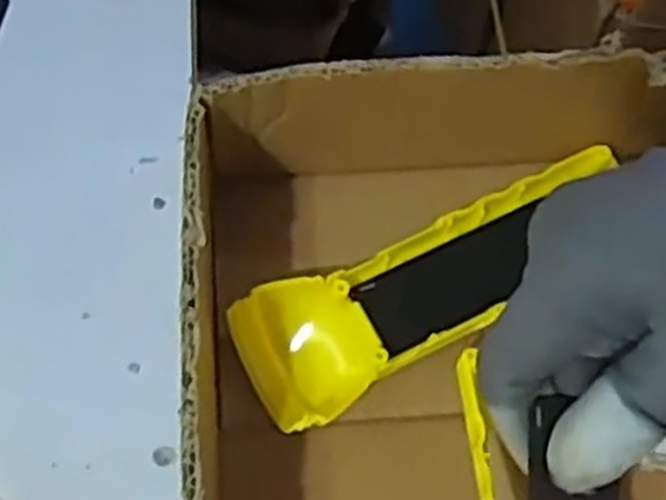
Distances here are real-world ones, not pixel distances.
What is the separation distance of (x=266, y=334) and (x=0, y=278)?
0.098 meters

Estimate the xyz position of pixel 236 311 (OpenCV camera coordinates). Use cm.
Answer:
(-3.4, 2.2, 32.0)

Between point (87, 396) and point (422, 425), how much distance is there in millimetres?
122

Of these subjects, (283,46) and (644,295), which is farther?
(283,46)

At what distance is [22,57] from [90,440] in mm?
152

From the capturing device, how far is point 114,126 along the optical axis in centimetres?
34.3

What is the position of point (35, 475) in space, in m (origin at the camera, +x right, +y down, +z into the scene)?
(-0.099, 0.075, 0.300)

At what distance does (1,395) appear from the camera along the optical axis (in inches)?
12.16

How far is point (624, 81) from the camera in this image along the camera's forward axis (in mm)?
324

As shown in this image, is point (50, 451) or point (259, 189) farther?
point (259, 189)

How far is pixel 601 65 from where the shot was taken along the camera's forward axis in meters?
0.317

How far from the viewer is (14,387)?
31.0cm

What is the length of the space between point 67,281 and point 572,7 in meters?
0.419

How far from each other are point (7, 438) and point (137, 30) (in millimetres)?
163

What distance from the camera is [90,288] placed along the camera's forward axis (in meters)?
0.322

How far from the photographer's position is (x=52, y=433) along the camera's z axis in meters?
0.305

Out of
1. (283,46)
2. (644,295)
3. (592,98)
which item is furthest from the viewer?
(283,46)

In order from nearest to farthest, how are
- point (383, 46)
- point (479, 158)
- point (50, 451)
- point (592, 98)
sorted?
point (50, 451) → point (592, 98) → point (479, 158) → point (383, 46)

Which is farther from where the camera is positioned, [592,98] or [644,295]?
[592,98]

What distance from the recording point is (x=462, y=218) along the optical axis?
1.148 feet

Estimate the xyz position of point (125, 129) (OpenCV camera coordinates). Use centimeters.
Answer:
(-7.9, -4.6, 34.3)

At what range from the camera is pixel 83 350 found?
12.41 inches

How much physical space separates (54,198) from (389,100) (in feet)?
0.419
